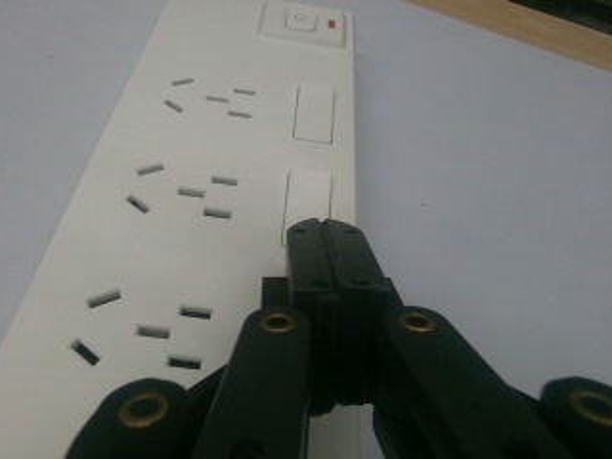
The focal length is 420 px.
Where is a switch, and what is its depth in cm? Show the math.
Pixel: (312, 129)
Endpoints: (295, 111), (333, 114)
Apparent size = sqrt((333 - 295)**2 + (114 - 111)**2) = 38 px
Actual size ~ 1.4 cm
Depth = focal length * actual size / apparent size = 420 * 1.4 / 38 = 15.5 cm
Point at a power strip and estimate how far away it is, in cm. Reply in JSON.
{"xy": [222, 161], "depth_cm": 13.5}
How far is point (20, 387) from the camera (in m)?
0.092
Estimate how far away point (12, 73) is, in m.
0.184
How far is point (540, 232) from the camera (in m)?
0.166
